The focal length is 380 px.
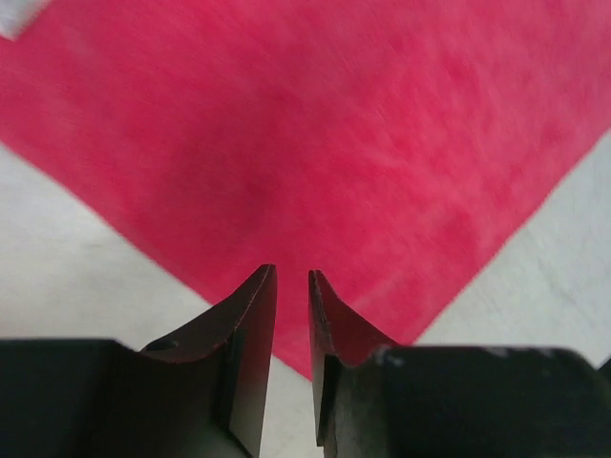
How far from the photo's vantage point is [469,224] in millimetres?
239

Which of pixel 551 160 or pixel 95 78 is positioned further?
pixel 551 160

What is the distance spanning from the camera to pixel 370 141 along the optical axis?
0.208 meters

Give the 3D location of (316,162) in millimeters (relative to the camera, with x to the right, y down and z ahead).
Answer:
(7, -38, 204)

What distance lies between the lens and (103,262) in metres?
0.197

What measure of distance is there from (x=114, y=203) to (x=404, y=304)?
18.3 cm

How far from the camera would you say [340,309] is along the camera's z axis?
0.099 metres

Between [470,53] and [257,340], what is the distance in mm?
194

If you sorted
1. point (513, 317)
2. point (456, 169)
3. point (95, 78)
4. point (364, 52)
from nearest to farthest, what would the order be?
point (95, 78) < point (364, 52) < point (456, 169) < point (513, 317)

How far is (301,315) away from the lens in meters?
0.231

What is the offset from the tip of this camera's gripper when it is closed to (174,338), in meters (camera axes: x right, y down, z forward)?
(-0.022, 0.005, -0.070)

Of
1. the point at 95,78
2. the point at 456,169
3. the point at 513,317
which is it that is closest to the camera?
the point at 95,78

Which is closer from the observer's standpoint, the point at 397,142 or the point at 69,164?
the point at 69,164

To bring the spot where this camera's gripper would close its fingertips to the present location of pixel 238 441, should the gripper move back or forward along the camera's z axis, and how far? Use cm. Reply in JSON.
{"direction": "back", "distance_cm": 7.0}

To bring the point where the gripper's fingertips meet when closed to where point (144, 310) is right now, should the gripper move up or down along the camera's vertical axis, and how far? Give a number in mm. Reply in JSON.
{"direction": "down", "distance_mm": 26}

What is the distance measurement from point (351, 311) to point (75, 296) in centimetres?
16.8

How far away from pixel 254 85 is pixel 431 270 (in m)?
0.156

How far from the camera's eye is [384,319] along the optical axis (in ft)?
0.809

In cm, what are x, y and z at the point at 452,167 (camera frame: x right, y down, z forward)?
(8.9, -3.9, 22.4)

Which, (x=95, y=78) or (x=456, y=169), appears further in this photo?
(x=456, y=169)

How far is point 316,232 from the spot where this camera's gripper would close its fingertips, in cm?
7.0

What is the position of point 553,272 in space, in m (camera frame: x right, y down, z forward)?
(0.183, 0.029, 0.272)

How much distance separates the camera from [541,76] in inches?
8.64

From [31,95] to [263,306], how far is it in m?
0.146

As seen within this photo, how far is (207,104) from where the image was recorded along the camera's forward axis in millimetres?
184

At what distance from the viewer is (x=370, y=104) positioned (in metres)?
0.201

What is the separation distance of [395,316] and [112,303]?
0.172m
